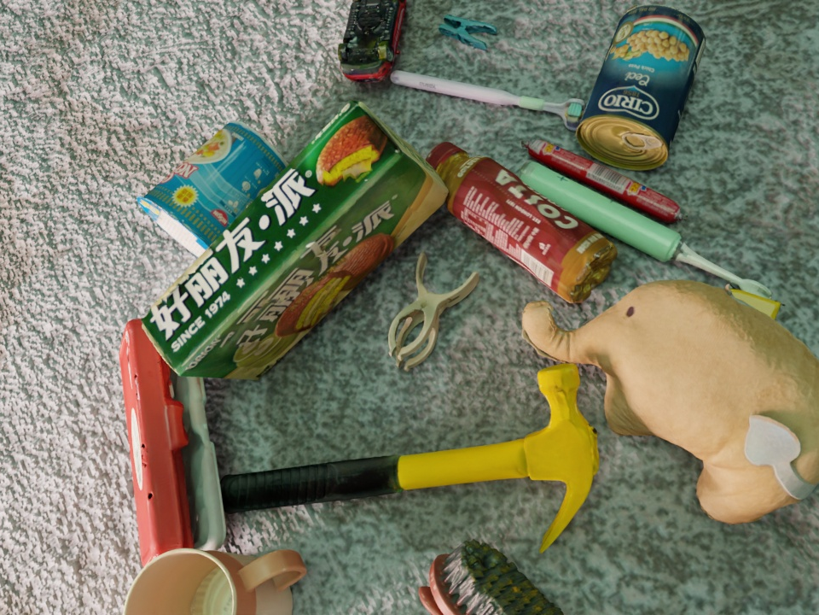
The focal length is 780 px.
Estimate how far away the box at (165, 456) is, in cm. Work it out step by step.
Endpoints: (137, 319), (164, 552)
Physical size ≈ 19.4 cm
Size in pixels = √((164 - 137)² + (552 - 319)²) = 235 px
Distance = focal length × physical size / size in pixels = 780 × 19.4 / 235 = 64.4 cm
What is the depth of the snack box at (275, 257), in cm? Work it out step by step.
Endpoints: (174, 371), (405, 142)
Physical size ≈ 25.6 cm
Size in pixels = √((405 - 174)² + (371 - 142)²) = 325 px
Distance = focal length × physical size / size in pixels = 780 × 25.6 / 325 = 61.4 cm
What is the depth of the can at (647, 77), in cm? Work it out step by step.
Endpoints: (668, 7), (614, 166)
Physical size ≈ 13.7 cm
Size in pixels = √((668 - 614)² + (166 - 7)²) = 168 px
Distance = focal length × physical size / size in pixels = 780 × 13.7 / 168 = 63.6 cm
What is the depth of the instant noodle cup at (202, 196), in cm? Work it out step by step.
Endpoints: (164, 231), (260, 135)
Physical size ≈ 12.1 cm
Size in pixels = √((260 - 164)² + (231 - 135)²) = 136 px
Distance = focal length × physical size / size in pixels = 780 × 12.1 / 136 = 69.4 cm
